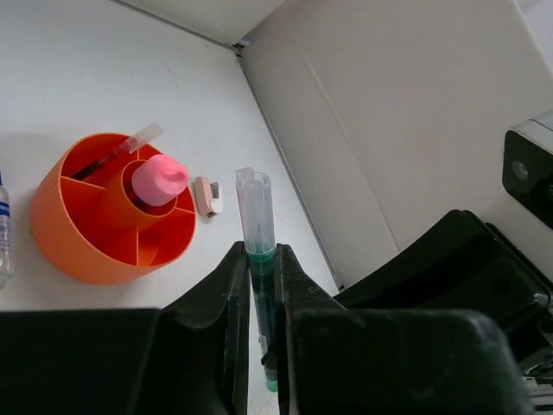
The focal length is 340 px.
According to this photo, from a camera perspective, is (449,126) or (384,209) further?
(384,209)

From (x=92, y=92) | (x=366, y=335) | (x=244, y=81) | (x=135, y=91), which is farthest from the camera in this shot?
(x=244, y=81)

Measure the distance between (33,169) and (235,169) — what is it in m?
0.35

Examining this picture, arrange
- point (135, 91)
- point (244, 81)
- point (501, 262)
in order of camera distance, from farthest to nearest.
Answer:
1. point (244, 81)
2. point (135, 91)
3. point (501, 262)

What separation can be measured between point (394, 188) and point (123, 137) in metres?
0.60

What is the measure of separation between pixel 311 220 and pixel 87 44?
596 mm

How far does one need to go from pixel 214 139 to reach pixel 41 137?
306 mm

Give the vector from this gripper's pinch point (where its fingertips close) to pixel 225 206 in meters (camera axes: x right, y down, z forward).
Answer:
(-0.087, -0.027, 0.446)

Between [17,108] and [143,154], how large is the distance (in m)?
0.15

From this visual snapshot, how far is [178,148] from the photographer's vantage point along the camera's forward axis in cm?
55.4

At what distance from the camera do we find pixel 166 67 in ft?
2.00

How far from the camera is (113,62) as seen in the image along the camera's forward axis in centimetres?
51.5

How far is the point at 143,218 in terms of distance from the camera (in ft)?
1.04

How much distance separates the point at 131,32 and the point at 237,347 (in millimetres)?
650

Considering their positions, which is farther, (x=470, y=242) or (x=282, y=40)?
(x=282, y=40)

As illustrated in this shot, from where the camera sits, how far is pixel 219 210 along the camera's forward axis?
539 mm

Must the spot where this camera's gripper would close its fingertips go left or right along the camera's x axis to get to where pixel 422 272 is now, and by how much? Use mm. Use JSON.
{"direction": "right", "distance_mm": 76}

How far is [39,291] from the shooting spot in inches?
12.80

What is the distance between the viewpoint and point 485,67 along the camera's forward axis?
65.7 centimetres

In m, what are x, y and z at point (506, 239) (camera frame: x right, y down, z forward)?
(0.109, 0.013, 0.161)

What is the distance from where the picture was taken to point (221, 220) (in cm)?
57.3

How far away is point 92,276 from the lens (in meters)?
0.33

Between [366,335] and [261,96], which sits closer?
[366,335]

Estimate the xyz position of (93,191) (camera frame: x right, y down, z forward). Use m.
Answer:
(-0.174, -0.020, 0.315)

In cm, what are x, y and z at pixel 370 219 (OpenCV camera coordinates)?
(22.0, 1.6, 81.4)

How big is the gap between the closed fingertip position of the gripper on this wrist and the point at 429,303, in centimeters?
8.2

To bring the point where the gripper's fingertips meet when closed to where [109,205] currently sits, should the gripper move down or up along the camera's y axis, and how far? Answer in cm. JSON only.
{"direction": "up", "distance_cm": 2.3}
